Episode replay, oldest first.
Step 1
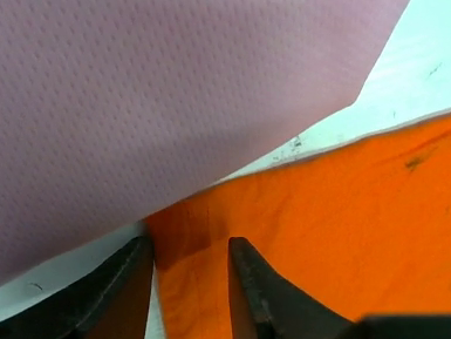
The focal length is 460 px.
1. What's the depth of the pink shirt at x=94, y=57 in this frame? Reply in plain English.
6.3 centimetres from the camera.
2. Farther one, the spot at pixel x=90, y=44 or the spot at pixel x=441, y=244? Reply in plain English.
My answer is the spot at pixel x=441, y=244.
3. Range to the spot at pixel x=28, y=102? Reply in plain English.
I'd estimate 6.4 centimetres.
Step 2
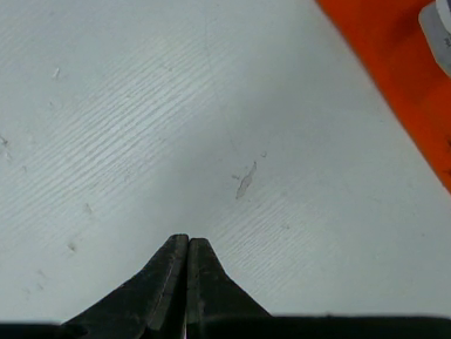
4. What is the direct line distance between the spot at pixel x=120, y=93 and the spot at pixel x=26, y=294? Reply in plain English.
Just about 15.9 centimetres.
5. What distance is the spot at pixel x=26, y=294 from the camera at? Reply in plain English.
The camera is 31.8 centimetres from the spot at pixel x=26, y=294.
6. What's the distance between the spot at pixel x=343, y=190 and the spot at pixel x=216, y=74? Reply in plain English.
Around 12.3 centimetres.
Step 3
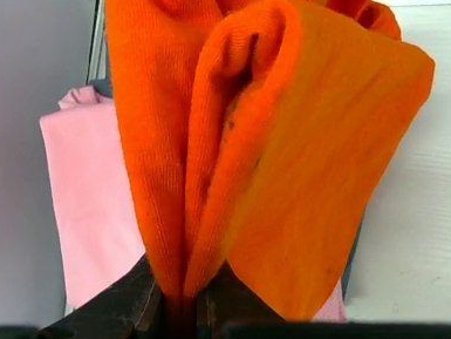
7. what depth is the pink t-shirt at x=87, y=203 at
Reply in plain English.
Approximately 41.7 centimetres.
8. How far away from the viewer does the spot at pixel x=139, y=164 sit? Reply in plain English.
Depth: 9.9 centimetres.
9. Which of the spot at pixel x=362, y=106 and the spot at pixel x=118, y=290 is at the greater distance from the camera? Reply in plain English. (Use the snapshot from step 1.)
That would be the spot at pixel x=362, y=106.
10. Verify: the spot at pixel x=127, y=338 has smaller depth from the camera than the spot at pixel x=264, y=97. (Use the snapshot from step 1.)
no
